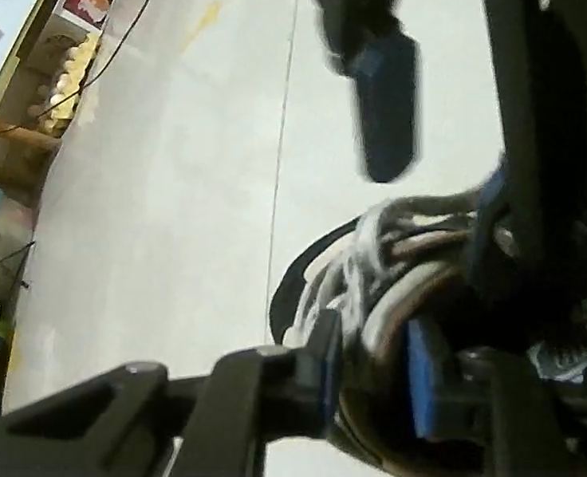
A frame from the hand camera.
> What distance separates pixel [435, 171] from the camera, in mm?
~301 millimeters
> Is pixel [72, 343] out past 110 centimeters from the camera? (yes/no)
no
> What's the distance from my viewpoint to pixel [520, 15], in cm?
~6.7 centimeters
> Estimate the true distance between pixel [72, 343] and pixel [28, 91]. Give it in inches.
~40.1 inches
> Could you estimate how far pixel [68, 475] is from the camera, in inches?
~2.6 inches
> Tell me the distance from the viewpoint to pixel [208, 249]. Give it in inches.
~19.1 inches
